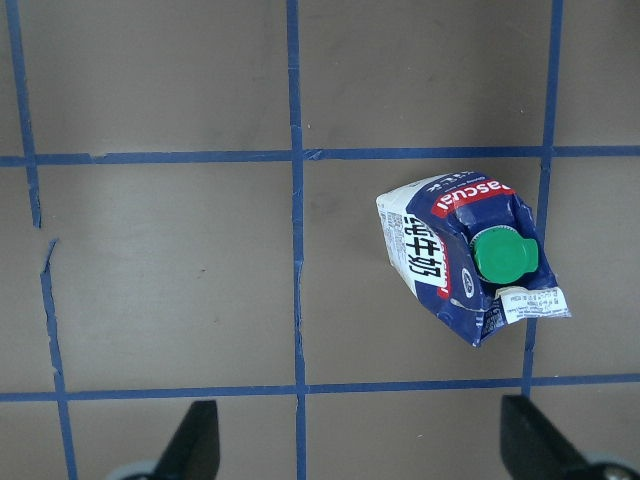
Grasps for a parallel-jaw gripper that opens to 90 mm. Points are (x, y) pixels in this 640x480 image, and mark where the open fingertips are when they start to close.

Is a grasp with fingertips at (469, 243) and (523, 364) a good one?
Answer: No

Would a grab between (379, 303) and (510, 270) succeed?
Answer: No

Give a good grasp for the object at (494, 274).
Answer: [[430, 333], [564, 278]]

